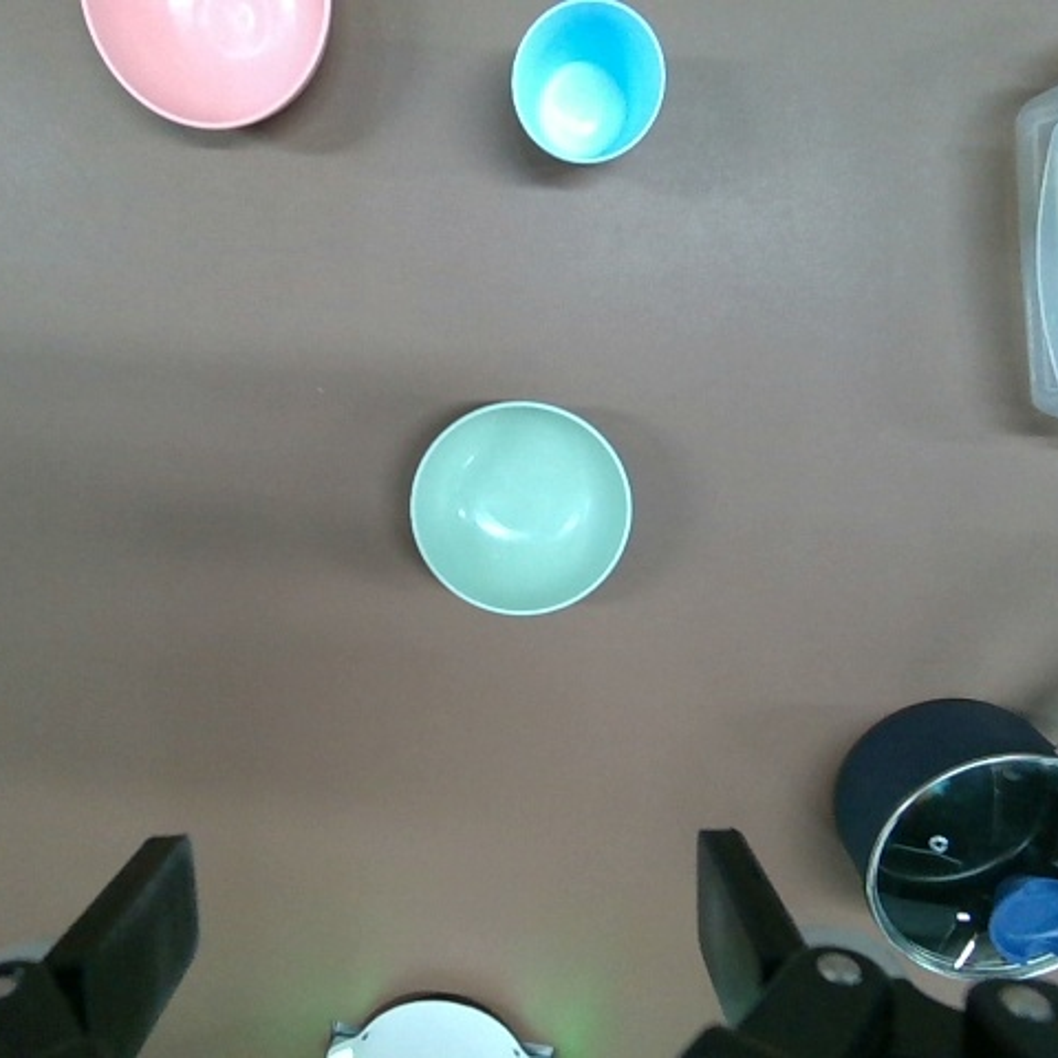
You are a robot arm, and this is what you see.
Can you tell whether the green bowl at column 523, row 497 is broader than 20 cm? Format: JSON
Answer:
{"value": false}
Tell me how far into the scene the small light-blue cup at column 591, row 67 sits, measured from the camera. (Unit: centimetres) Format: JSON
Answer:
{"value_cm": 49.7}
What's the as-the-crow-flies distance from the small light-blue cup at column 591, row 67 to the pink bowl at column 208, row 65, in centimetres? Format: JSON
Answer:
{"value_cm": 22.6}
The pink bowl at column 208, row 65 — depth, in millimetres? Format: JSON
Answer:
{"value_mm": 500}
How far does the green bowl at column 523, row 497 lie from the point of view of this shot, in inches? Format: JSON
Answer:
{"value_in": 22.5}
